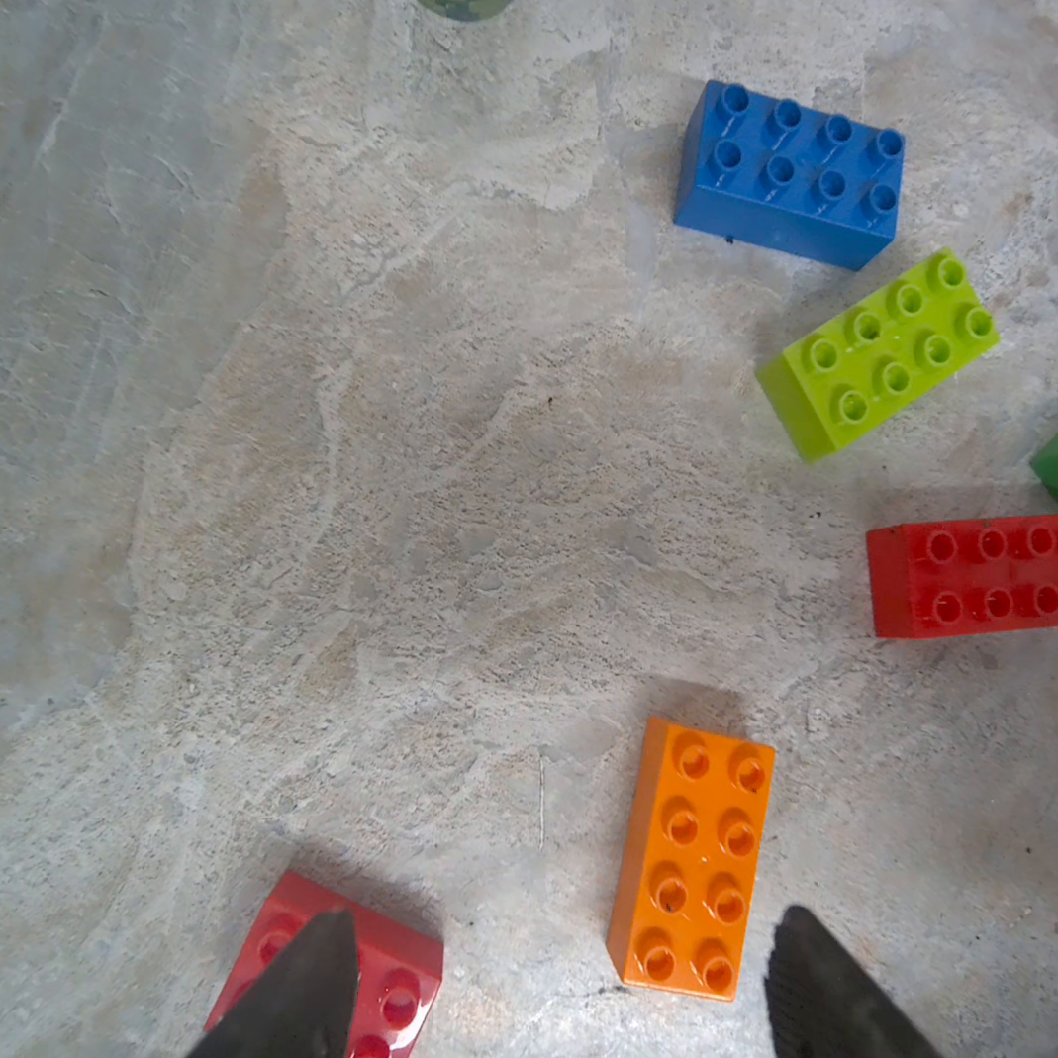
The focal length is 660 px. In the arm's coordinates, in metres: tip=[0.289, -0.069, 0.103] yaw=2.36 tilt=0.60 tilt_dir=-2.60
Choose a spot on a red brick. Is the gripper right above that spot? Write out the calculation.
Red brick: at (399, 968)
Where the gripper would land: (512, 785)
Gap right in the picture: about -0.028 m
Gap up in the picture: about -0.035 m
Picture right, in the arm's axes = (cos(yaw), sin(yaw)) = (cos(2.36), sin(2.36)) = (-0.710, 0.704)
Picture up, in the arm's axes = (-sin(yaw), cos(yaw)) = (-0.704, -0.710)
Move = gap right * picture right + gap up * picture up = -0.028 * (-0.710, 0.704) + (-0.035) * (-0.704, -0.710) = (0.045, 0.005) m
Goal = tip + move = (0.289, -0.069) + (0.045, 0.005) = (0.334, -0.064) m
Distance to move = sqrt(0.045^2 + 0.005^2) = 0.045 m
Lined up (within 0.02 m)? 0.045 >= 0.02, so no
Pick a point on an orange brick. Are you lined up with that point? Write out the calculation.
Orange brick: at (696, 859)
Where the gripper would land: (512, 785)
Gap right in the picture: about 0.046 m
Gap up in the picture: about -0.015 m
Picture right, in the arm's axes = (cos(yaw), sin(yaw)) = (cos(2.36), sin(2.36)) = (-0.710, 0.704)
Picture up, in the arm's axes = (-sin(yaw), cos(yaw)) = (-0.704, -0.710)
Move = gap right * picture right + gap up * picture up = 0.046 * (-0.710, 0.704) + (-0.015) * (-0.704, -0.710) = (-0.022, 0.043) m
Goal = tip + move = (0.289, -0.069) + (-0.022, 0.043) = (0.267, -0.026) m
Distance to move = sqrt((-0.022)^2 + 0.043^2) = 0.048 m
Lined up (within 0.02 m)? 0.048 >= 0.02, so no
